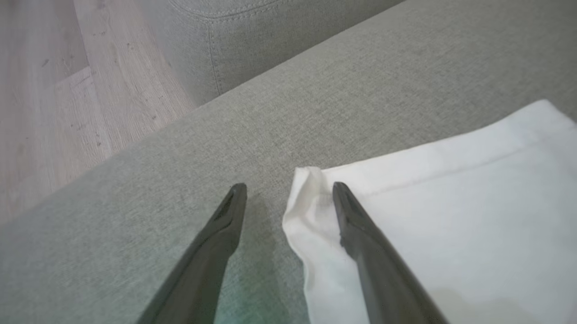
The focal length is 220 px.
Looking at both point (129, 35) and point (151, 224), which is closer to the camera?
point (151, 224)

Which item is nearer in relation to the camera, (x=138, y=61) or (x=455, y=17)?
(x=455, y=17)

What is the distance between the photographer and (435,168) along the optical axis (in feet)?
0.333

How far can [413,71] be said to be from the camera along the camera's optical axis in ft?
0.438

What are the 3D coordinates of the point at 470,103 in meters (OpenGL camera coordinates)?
(0.100, 0.037, -0.117)

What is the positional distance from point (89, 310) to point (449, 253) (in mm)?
160

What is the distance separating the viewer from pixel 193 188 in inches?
5.03

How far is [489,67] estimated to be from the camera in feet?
0.418

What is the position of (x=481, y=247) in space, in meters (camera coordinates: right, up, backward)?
(0.079, -0.031, -0.086)

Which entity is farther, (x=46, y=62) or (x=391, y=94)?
(x=46, y=62)

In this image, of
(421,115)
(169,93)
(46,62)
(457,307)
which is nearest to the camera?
(457,307)

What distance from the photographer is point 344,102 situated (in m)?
0.130

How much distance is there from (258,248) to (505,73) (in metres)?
0.172

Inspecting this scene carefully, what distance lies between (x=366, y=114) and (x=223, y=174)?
88 millimetres

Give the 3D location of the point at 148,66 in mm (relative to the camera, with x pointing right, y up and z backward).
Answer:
(-432, 327, -672)

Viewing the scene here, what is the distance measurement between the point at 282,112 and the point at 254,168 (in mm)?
40

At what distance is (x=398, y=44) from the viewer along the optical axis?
0.148m

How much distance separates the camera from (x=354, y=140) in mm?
117

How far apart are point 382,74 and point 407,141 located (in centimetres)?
5.1

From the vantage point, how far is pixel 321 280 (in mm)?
87

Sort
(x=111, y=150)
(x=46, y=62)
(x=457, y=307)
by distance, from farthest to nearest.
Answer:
(x=46, y=62)
(x=111, y=150)
(x=457, y=307)

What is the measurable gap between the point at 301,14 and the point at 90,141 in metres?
0.650

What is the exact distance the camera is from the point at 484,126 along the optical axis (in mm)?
110
